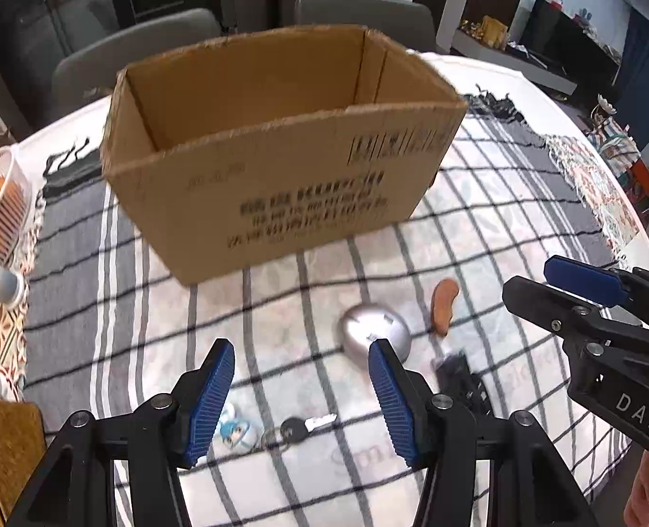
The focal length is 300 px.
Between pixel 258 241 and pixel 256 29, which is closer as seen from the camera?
pixel 258 241

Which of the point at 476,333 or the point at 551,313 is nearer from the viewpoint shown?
the point at 551,313

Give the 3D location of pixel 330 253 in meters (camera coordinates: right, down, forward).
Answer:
(0.006, -0.010, 0.275)

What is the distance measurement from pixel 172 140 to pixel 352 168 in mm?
192

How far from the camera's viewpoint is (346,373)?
22.8cm

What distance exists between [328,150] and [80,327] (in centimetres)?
27.7

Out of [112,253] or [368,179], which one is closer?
[368,179]

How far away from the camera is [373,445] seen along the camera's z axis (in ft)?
0.666

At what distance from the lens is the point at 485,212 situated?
32.1 centimetres

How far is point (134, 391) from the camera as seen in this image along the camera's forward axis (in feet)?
0.648

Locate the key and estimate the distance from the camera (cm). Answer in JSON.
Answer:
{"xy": [307, 425], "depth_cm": 20.6}

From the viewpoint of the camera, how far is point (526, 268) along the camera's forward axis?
0.962 ft

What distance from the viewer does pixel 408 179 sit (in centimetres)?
22.2

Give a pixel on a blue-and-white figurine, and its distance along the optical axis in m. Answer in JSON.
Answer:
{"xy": [240, 432], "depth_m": 0.178}

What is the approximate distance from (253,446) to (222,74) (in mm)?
309

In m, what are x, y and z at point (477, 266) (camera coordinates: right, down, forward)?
(0.163, 0.002, 0.285)

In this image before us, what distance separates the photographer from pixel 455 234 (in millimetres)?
300

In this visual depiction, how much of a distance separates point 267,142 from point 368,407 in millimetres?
204

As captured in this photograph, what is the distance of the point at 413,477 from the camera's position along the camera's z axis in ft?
0.627
